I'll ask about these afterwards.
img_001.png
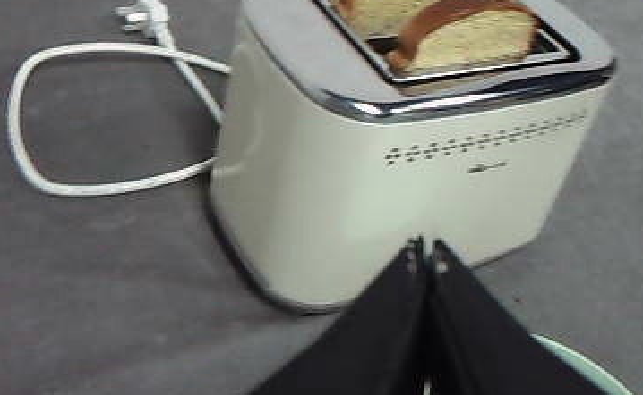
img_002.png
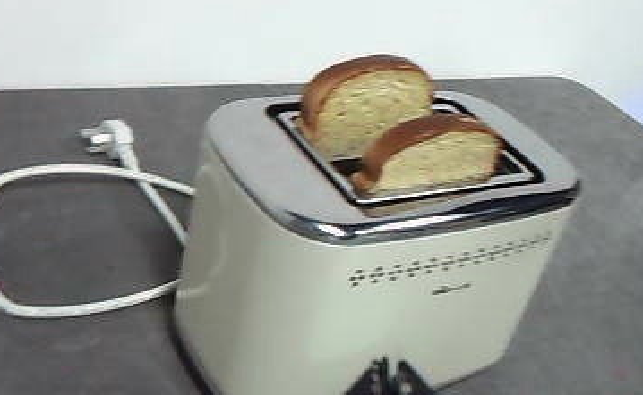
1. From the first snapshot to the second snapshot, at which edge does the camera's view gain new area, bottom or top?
top
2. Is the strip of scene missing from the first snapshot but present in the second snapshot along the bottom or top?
top
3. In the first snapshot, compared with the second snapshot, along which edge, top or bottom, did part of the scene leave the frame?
top
